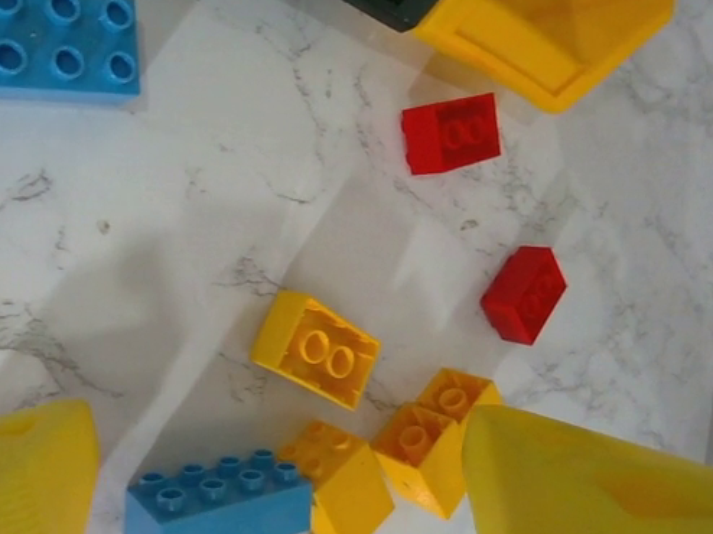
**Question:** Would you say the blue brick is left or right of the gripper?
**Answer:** left

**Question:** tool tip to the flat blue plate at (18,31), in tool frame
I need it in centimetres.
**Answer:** 7.5cm left; 5.0cm up; 9.9cm forward

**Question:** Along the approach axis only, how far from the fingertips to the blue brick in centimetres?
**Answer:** 5.7cm

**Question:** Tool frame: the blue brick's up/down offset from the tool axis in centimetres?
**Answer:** 9.7cm down

